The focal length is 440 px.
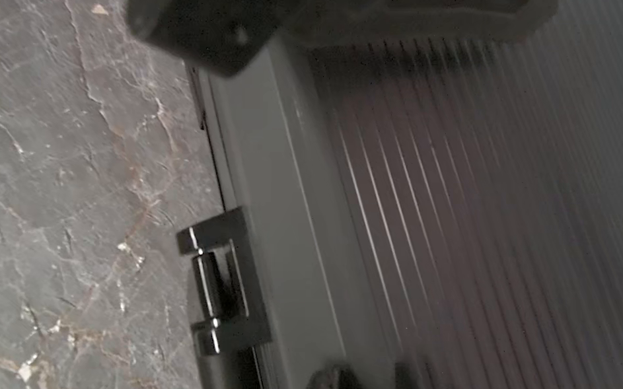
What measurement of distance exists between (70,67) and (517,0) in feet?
0.578

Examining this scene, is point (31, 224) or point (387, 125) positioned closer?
point (387, 125)

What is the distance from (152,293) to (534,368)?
0.140m

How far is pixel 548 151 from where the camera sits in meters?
0.129

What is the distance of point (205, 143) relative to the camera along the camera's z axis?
0.660ft

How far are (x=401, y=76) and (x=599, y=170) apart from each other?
7.4cm

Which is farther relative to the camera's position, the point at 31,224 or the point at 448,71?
the point at 31,224

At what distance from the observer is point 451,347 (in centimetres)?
10.6

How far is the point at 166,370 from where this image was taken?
0.601 feet

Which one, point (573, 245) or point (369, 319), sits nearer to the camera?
point (369, 319)

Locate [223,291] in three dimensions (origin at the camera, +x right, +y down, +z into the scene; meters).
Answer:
(-0.024, 0.025, 0.132)

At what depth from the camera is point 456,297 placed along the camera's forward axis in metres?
0.109

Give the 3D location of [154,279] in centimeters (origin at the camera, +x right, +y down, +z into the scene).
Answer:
(-6.1, 3.0, 18.8)

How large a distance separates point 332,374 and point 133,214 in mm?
126

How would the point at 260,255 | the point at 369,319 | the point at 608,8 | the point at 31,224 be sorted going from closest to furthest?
the point at 369,319 < the point at 260,255 < the point at 608,8 < the point at 31,224

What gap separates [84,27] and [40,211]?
0.075m

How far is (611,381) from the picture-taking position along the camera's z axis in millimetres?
120

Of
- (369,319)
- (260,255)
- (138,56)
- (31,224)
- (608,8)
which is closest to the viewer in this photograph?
(369,319)

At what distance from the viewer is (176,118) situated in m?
0.200

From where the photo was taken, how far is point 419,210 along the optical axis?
0.362ft

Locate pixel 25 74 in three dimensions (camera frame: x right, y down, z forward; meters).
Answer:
(-0.114, -0.046, 0.189)

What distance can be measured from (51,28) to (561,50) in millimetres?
203

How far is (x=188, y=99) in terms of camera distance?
0.203 metres
